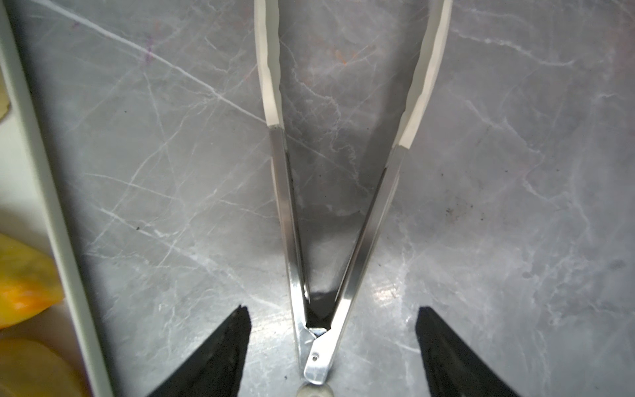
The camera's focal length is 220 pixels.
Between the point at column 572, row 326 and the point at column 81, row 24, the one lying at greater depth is the point at column 572, row 326.
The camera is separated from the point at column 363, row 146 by 14 cm.
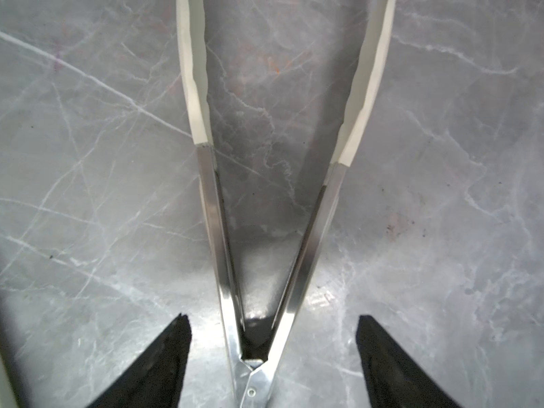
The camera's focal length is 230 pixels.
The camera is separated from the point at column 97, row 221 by 13 cm.
